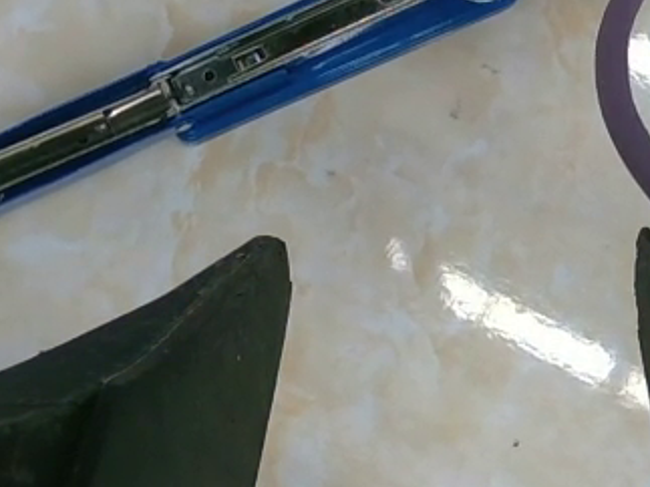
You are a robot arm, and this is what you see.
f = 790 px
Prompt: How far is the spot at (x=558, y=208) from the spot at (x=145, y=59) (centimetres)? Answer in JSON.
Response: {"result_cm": 17.1}

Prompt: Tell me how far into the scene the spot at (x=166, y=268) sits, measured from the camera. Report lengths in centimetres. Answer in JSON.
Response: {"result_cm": 31.3}

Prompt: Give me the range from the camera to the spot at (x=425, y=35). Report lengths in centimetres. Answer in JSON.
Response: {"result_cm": 29.8}

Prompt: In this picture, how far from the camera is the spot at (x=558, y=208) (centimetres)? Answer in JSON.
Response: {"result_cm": 30.8}

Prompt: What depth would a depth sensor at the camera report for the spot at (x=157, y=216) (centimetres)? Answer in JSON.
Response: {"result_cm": 31.1}

